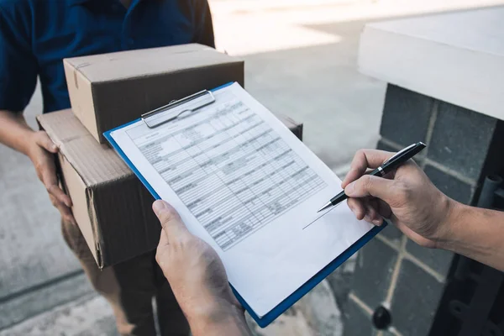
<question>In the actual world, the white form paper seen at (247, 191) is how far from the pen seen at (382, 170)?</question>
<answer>16.6 centimetres</answer>
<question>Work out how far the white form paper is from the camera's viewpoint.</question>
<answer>71.2 centimetres</answer>
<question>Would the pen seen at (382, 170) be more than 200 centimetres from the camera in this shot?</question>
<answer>no</answer>
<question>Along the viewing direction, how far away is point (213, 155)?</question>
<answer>73.1 centimetres</answer>
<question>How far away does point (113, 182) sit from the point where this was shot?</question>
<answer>69.4 centimetres</answer>
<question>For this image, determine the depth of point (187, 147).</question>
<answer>73.0 centimetres</answer>
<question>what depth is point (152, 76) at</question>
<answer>73.3 centimetres</answer>
